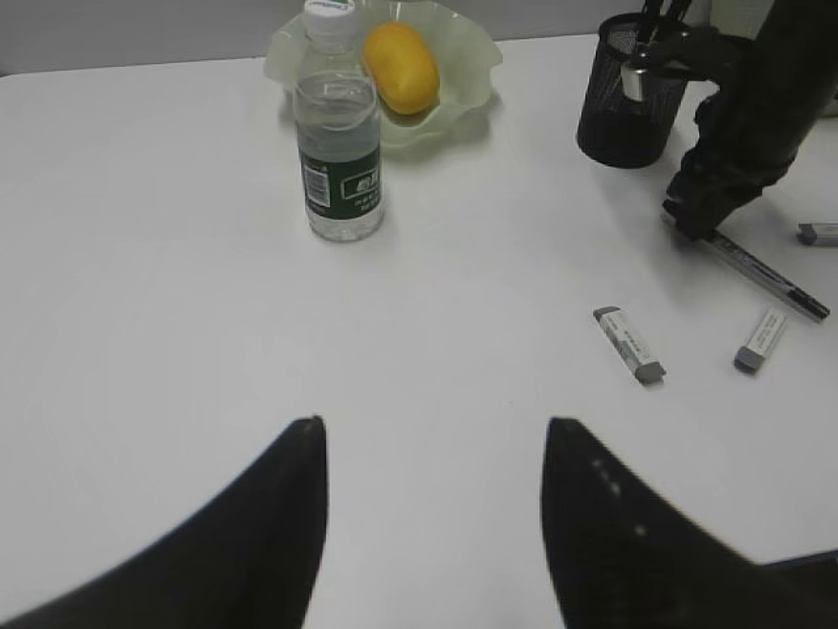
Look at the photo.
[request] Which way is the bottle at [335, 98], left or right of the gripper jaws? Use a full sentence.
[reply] Horizontally, the bottle at [335, 98] is offset from the gripper to the left.
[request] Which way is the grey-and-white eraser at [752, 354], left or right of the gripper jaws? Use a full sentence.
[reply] Horizontally, the grey-and-white eraser at [752, 354] is offset from the gripper to the right.
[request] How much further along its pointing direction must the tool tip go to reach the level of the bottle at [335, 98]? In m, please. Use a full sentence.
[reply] The gripper's remaining advance to be level with the bottle at [335, 98] is 0.323 m.
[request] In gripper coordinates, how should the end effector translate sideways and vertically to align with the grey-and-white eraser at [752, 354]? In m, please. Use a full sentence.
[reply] It's 0.210 m to the right and 0.114 m down in the gripper's frame.
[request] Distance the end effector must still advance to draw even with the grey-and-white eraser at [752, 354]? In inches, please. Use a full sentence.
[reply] In the pointing direction, the distance still to close between the jaws and the grey-and-white eraser at [752, 354] is 10.8 in.
